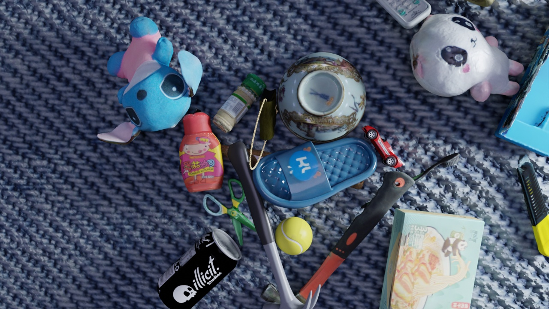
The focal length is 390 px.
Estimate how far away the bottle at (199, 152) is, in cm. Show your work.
Endpoints: (195, 112), (204, 191)
Real size ~ 13.5 cm
Apparent size = sqrt((204 - 195)**2 + (191 - 112)**2) = 80 px
Distance = focal length * real size / apparent size = 390 * 13.5 / 80 = 65.8 cm
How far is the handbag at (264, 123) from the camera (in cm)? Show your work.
Endpoints: (273, 89), (254, 168)
Real size ~ 12.9 cm
Apparent size = sqrt((273 - 254)**2 + (168 - 89)**2) = 81 px
Distance = focal length * real size / apparent size = 390 * 12.9 / 81 = 62.1 cm
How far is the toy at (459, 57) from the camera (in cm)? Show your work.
Endpoints: (411, 66), (523, 66)
Real size ~ 17.5 cm
Apparent size = 523 - 411 = 112 px
Distance = focal length * real size / apparent size = 390 * 17.5 / 112 = 60.9 cm
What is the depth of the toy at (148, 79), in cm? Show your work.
Endpoints: (167, 38), (103, 141)
Real size ~ 20.9 cm
Apparent size = sqrt((167 - 103)**2 + (141 - 38)**2) = 121 px
Distance = focal length * real size / apparent size = 390 * 20.9 / 121 = 67.4 cm
